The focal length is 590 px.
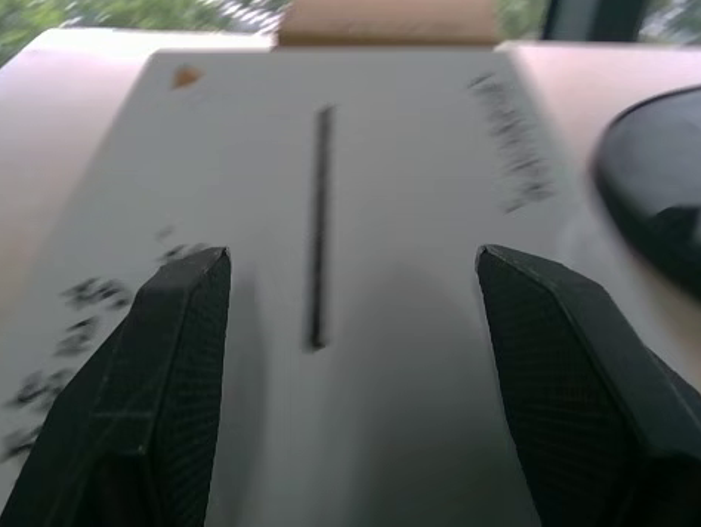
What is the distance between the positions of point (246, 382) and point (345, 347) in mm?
19

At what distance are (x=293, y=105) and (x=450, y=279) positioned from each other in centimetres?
7.5

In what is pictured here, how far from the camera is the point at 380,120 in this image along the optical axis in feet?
0.511

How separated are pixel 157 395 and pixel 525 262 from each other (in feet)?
0.186

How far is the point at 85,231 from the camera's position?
12.6 centimetres

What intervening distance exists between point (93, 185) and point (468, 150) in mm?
93

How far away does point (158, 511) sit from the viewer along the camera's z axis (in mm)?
61

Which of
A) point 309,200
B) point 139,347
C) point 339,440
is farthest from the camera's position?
point 309,200

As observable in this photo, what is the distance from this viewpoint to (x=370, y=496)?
3.47 inches

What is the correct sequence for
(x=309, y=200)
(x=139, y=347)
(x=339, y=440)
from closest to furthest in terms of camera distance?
(x=139, y=347), (x=339, y=440), (x=309, y=200)

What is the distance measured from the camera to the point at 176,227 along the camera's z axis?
0.127 metres

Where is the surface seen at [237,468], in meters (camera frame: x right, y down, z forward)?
(-0.017, 0.031, 0.089)

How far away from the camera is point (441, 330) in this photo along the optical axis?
108mm

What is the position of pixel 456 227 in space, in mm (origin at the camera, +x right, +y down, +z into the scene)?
(23, -8, 128)

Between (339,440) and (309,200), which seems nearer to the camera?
(339,440)

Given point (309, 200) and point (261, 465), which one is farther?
point (309, 200)

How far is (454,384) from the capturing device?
0.100m

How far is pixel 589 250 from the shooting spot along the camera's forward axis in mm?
120

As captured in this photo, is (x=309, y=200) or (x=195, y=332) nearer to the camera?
(x=195, y=332)

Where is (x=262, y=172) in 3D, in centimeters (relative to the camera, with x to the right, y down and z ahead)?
(-2.2, -2.3, 14.2)

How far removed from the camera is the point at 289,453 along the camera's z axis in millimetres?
92

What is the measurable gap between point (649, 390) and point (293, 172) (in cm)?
9.6

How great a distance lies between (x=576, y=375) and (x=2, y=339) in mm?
97
